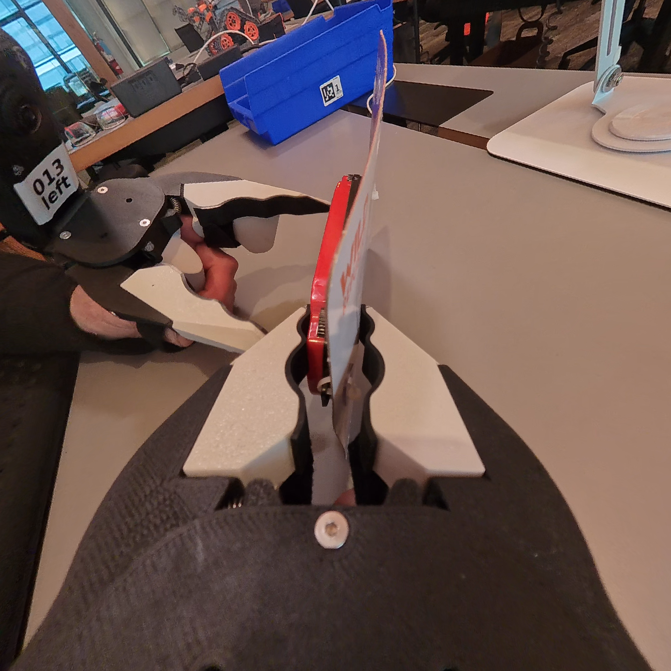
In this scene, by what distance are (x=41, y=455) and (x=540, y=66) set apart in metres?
2.173

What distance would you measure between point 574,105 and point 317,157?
315 millimetres

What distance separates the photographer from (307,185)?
0.392m

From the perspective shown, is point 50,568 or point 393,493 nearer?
point 393,493

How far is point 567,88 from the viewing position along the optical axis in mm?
330

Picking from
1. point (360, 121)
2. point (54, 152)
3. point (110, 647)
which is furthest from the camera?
point (360, 121)

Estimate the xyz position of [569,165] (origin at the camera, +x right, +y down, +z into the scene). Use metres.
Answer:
(0.206, -0.149, 0.248)

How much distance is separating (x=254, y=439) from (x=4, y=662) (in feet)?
0.780

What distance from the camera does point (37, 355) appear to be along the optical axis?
303 mm

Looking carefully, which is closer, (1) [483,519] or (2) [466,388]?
(1) [483,519]

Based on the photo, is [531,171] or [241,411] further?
[531,171]

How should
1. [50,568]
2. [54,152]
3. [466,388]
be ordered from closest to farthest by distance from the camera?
[466,388] < [54,152] < [50,568]

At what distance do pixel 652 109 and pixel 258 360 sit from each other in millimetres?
393

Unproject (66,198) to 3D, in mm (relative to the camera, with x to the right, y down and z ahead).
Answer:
(-162, -82, 169)

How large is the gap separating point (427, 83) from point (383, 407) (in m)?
0.612

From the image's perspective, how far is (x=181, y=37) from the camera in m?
4.086

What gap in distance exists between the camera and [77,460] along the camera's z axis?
0.230 meters

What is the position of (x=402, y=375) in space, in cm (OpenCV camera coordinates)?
(2.1, 1.3, 9.0)

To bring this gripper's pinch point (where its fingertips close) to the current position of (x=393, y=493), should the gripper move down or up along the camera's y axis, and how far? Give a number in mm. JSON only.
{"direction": "down", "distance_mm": 48}

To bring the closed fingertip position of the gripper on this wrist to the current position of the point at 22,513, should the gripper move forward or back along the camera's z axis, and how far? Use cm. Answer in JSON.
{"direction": "forward", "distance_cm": 4.7}

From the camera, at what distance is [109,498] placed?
0.058 m

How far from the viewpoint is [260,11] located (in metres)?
0.883

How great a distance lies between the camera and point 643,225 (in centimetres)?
19.6

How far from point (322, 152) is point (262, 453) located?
488mm

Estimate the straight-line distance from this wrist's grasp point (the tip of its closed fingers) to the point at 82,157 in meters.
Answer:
0.809

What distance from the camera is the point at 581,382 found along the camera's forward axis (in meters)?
0.153

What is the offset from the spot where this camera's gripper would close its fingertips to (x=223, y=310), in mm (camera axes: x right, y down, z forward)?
(-62, 1, 2)
